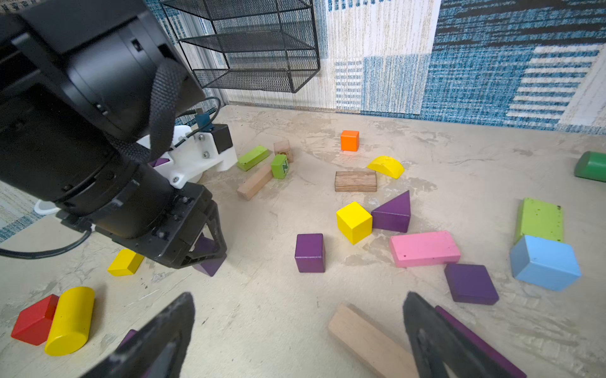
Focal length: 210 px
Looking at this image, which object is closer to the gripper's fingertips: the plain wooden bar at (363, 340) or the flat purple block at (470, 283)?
plain wooden bar
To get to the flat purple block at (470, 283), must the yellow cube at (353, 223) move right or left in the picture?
right
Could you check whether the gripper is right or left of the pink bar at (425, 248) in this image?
left
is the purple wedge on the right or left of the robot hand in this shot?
right
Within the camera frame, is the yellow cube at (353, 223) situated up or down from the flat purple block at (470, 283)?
up
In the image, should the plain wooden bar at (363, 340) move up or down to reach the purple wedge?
up
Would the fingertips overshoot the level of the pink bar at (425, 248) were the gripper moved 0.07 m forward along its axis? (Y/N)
N
